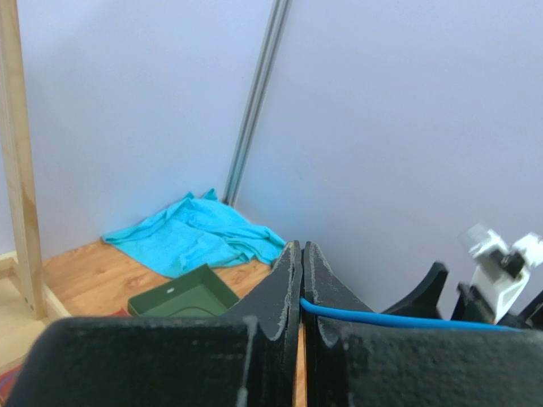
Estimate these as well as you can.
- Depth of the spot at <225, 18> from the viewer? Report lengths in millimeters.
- ~786 mm
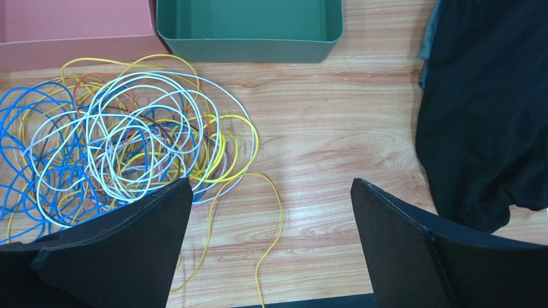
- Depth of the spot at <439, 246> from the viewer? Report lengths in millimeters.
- ~70 mm
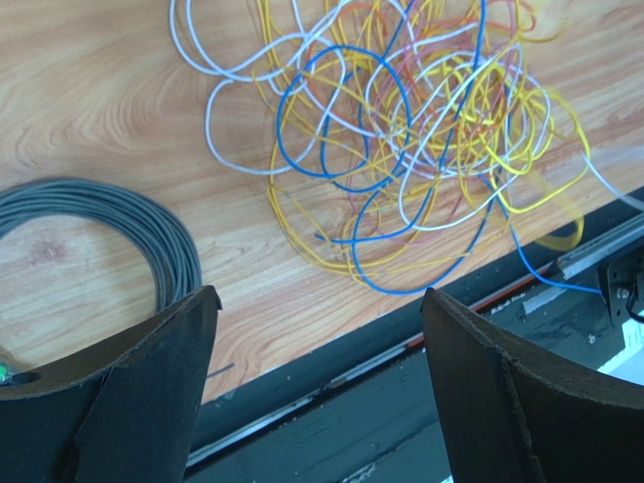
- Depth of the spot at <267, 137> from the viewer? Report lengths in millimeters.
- ~261 mm
